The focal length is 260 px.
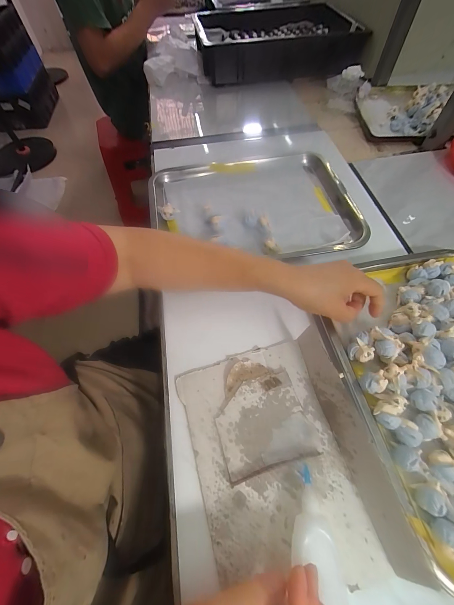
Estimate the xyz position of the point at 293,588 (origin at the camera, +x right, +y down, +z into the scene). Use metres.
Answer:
(0.049, 0.212, 0.192)

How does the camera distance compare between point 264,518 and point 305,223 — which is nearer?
point 264,518

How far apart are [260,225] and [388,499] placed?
0.378 meters

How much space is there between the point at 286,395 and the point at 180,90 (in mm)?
1070

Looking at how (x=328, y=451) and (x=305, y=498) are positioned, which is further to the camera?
(x=328, y=451)

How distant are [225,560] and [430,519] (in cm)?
20.1

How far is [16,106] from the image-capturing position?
73.65 inches

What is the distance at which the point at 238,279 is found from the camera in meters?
0.304

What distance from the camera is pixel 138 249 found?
0.969ft

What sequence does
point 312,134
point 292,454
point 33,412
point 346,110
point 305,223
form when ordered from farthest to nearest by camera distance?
1. point 346,110
2. point 312,134
3. point 305,223
4. point 292,454
5. point 33,412

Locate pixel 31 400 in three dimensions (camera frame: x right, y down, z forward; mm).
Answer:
(-152, 76, 202)

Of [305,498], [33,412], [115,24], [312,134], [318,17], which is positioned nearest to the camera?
[33,412]

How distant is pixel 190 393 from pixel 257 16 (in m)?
1.148

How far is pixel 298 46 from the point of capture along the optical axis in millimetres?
701

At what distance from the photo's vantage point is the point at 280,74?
823 millimetres

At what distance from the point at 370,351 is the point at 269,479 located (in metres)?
0.183

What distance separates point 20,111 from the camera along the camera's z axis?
73.97 inches

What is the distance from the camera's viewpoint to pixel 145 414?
1.283 ft

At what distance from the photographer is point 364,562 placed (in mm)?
239

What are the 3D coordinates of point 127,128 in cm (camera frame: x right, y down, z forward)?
(-40.4, -70.5, 105.0)

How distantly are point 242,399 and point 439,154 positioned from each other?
657 mm

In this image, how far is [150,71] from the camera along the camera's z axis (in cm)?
84.7

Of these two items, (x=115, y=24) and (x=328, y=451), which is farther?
(x=115, y=24)
